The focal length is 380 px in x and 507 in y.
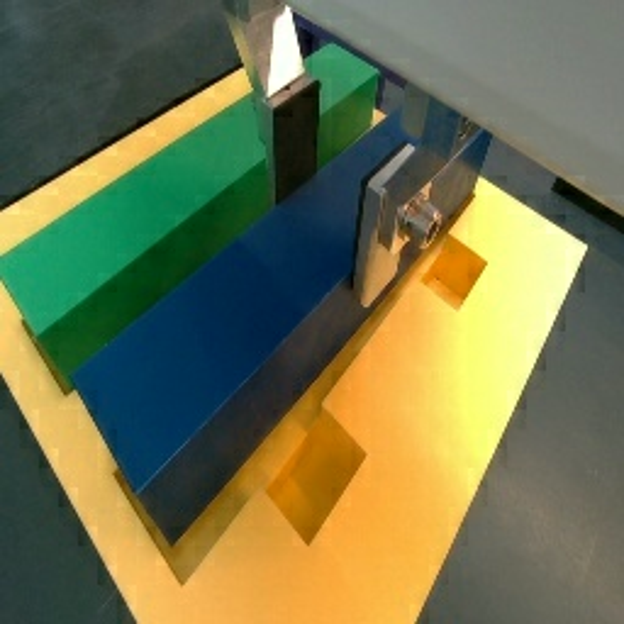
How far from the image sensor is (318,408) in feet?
0.52

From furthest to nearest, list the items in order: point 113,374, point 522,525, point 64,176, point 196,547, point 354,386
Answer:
point 64,176 → point 522,525 → point 354,386 → point 196,547 → point 113,374

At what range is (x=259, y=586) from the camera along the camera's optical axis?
118mm

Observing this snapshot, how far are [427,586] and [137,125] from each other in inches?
12.50

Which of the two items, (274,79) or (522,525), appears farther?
(522,525)

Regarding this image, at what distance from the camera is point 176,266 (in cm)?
16.3

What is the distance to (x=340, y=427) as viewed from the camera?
0.15 m

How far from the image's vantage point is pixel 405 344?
0.16 meters

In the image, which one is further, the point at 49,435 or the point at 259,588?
the point at 49,435

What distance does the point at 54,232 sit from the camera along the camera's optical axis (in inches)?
5.86

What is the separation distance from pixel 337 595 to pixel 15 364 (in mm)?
140

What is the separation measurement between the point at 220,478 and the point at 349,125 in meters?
0.17

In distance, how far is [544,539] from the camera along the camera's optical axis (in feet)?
0.59

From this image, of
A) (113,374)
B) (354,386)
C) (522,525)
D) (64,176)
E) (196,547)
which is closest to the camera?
(113,374)

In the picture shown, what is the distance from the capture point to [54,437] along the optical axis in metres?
0.14

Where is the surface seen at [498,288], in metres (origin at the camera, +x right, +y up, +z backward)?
(0.093, 0.009, -0.181)

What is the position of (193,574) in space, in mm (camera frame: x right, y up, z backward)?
(-35, -61, -119)

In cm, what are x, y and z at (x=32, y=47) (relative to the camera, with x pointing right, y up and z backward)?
(-19.4, 14.3, -27.0)

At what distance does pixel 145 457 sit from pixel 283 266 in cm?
6.2

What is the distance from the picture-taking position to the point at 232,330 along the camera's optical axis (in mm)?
117

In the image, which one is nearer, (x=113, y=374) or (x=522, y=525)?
(x=113, y=374)

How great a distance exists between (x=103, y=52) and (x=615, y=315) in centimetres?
39.6

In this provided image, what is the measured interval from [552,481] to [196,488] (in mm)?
178
